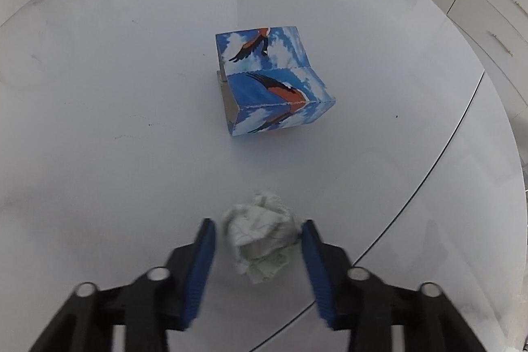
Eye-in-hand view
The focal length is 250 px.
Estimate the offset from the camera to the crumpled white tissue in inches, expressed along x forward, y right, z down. (4.2, 0.0, 1.1)
